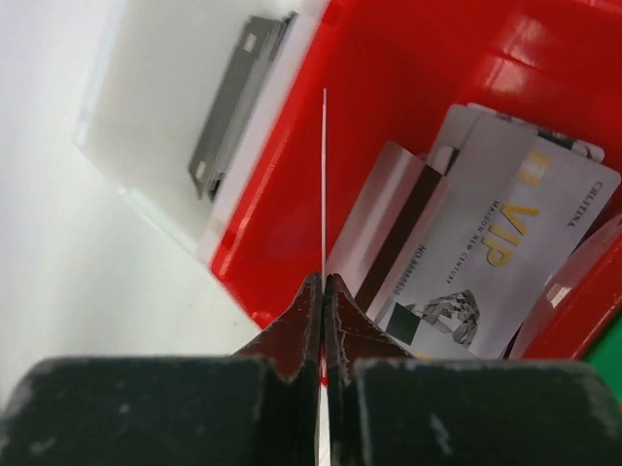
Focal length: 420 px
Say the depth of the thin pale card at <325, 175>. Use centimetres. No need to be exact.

17 centimetres.

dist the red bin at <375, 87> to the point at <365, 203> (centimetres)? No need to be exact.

5 centimetres.

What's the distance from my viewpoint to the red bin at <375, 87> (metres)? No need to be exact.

0.16 metres.

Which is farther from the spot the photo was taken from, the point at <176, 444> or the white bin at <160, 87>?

The white bin at <160, 87>.

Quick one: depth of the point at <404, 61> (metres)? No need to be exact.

0.16 metres.

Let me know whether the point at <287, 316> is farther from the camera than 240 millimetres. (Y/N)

N.

